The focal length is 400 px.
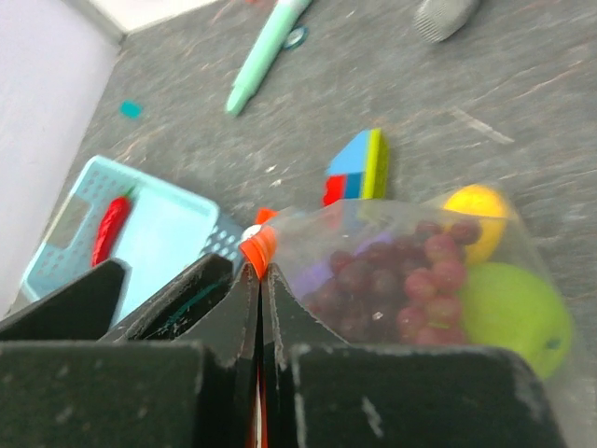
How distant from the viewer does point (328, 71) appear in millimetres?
512

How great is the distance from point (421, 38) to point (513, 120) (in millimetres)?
154

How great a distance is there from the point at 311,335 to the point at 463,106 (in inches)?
15.09

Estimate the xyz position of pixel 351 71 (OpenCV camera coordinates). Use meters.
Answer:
(0.063, -0.184, 0.494)

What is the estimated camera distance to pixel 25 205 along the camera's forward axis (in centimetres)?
76.1

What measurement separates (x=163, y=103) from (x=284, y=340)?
2.230ft

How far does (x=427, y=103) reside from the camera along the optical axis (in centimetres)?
42.6

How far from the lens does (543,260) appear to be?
1.062 ft

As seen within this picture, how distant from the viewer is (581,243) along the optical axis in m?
0.317

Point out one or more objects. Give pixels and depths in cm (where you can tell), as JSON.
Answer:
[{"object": "zipper", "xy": [257, 250], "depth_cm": 13.6}, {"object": "basket", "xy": [161, 234], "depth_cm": 54.5}, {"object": "zip-top bag", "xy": [338, 229]}]

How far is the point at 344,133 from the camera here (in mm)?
463

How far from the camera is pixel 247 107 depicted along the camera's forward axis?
562 millimetres

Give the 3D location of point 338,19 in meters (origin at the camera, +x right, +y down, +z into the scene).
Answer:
(0.052, -0.272, 0.540)

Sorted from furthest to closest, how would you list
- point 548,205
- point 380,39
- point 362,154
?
1. point 380,39
2. point 362,154
3. point 548,205

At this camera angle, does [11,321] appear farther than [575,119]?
No

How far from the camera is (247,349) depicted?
75 mm

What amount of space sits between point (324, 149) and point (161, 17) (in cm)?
57.3

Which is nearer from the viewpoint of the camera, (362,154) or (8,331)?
(8,331)
